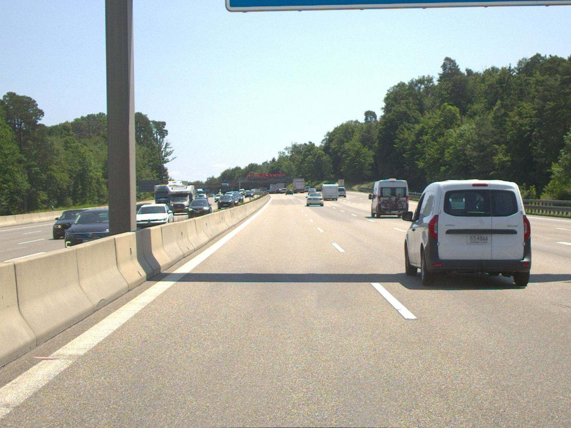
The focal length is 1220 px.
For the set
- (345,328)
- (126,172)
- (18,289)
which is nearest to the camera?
(18,289)

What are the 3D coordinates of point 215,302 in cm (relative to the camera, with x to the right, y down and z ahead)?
(-97, 122, 1685)

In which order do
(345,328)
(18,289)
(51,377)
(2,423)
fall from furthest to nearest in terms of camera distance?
1. (345,328)
2. (18,289)
3. (51,377)
4. (2,423)

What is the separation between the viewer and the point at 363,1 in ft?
80.2

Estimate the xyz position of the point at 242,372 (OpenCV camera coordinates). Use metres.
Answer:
(-0.36, 1.34, 10.43)

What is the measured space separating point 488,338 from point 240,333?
2650 mm

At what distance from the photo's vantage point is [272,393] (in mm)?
9315

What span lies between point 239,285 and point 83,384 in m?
10.3

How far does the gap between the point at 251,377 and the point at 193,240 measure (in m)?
20.8

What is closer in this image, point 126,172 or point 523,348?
point 523,348

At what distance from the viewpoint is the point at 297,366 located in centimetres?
1078

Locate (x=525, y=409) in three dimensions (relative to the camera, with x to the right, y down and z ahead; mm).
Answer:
(1696, 1377, 8637)

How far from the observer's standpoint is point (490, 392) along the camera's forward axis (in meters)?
9.43

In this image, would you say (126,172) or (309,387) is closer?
(309,387)

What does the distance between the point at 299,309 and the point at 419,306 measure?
5.70 feet

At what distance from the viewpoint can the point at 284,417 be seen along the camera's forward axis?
840 centimetres

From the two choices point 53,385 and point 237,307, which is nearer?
point 53,385

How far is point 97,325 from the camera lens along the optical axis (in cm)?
1415

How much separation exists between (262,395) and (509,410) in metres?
1.86

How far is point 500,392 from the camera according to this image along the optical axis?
9.40 metres

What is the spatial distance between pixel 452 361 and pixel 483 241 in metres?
7.98

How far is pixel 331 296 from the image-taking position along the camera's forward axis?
1793 centimetres

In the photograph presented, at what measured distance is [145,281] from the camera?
19874mm
